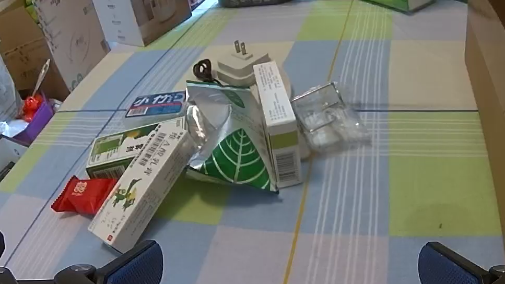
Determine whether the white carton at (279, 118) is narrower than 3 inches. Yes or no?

Yes

